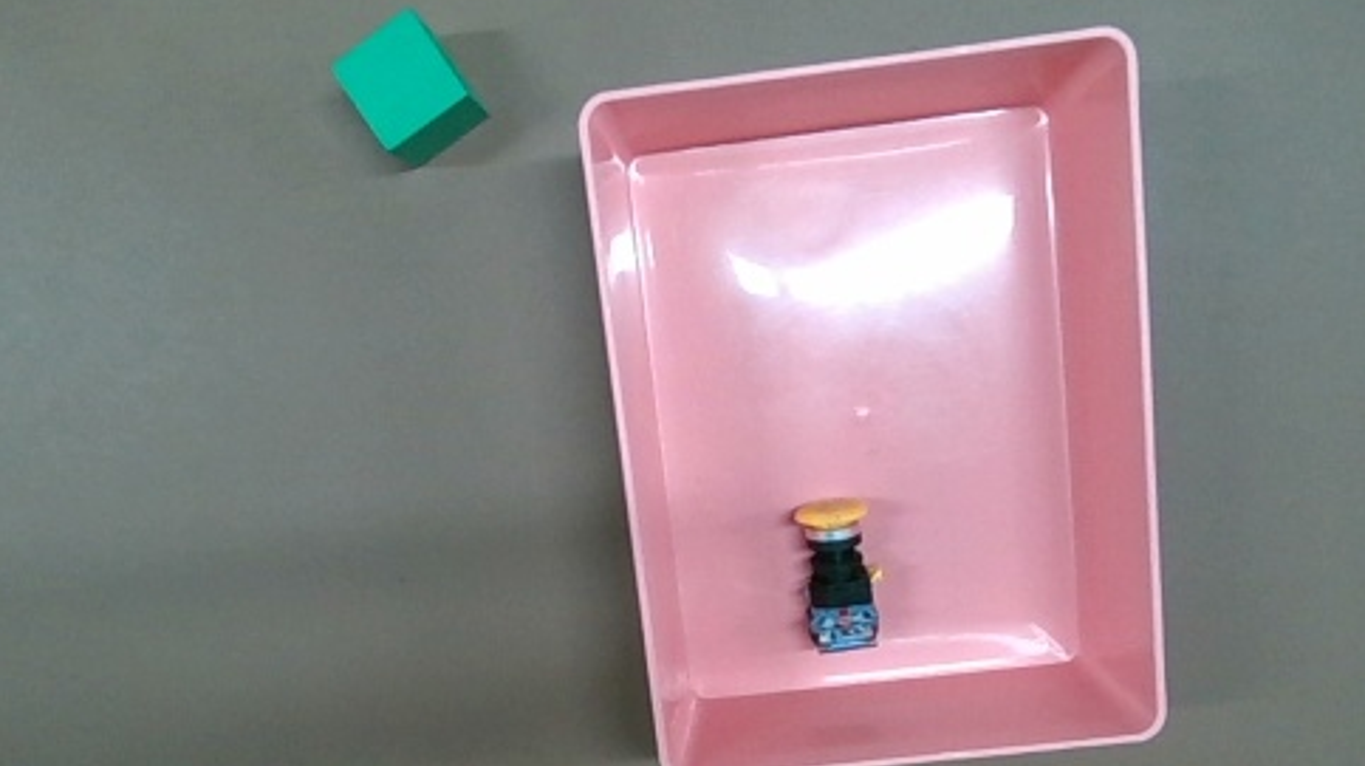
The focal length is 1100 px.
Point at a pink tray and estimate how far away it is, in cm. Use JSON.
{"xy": [874, 286], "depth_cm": 56.9}
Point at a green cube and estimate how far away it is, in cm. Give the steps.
Position in the image: (402, 83)
Endpoints: (365, 121), (451, 61)
Apparent span = sqrt((451 - 365)^2 + (121 - 61)^2) = 105 px
True span: about 5.0 cm
Depth = focal length * true span / apparent span = 1100 * 5.0 / 105 = 52.4 cm
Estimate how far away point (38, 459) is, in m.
0.606
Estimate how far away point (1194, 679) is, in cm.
60.4
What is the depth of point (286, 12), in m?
0.552
